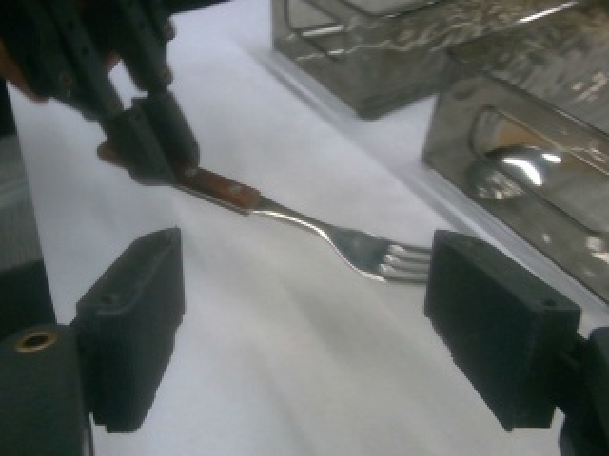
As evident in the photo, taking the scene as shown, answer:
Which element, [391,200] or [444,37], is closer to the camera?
[391,200]

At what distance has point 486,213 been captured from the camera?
10.20 inches

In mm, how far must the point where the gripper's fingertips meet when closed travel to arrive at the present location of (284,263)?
119

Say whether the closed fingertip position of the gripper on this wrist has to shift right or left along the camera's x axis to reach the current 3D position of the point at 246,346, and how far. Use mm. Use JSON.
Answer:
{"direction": "left", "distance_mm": 27}

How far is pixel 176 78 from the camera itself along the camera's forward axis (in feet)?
1.180

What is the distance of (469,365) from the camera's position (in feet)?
0.294

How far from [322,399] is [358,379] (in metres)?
0.019

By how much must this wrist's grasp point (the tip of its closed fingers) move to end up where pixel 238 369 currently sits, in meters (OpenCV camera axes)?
(-0.029, 0.059, 0.077)

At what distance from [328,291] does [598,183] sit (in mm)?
189

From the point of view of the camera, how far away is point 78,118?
1.052 feet

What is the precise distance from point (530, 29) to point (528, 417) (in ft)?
0.868

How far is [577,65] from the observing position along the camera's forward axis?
1.080ft

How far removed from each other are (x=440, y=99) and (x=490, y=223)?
0.079 meters

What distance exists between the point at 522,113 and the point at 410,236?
3.29 inches

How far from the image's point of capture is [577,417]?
7.0cm

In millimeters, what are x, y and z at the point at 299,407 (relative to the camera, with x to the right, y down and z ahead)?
(-2, 78, 180)

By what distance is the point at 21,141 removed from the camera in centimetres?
30.1

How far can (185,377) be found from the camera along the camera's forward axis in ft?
0.612

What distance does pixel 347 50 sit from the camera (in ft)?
0.988

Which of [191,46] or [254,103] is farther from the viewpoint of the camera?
[191,46]

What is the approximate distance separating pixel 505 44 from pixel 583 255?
0.134 meters

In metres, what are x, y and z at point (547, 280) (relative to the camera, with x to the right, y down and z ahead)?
(0.126, 0.027, 0.228)

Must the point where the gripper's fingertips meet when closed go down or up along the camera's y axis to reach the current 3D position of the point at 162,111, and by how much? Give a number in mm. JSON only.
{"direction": "up", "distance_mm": 64}

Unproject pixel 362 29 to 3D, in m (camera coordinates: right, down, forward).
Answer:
(0.038, -0.132, 0.278)

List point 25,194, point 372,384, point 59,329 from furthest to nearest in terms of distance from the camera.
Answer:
point 25,194 > point 372,384 > point 59,329

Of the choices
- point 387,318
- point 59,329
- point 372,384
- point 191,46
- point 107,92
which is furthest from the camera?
point 191,46

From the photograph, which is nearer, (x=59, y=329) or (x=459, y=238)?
(x=59, y=329)
